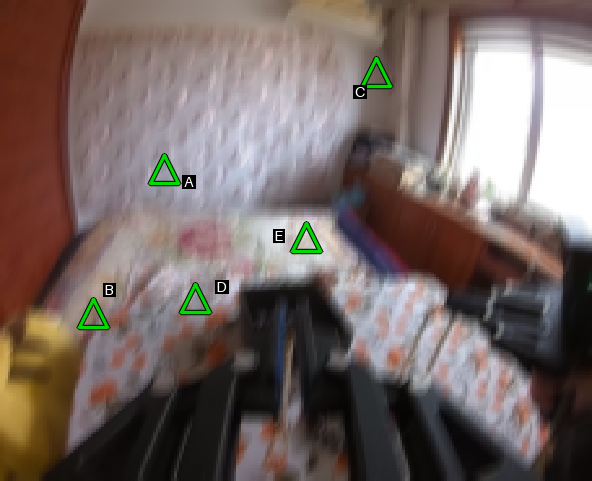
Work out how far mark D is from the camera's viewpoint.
~2.5 feet

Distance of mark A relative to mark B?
~5.1 feet

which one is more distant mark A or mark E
mark A

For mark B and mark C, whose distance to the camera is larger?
mark C

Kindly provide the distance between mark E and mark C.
~6.2 feet

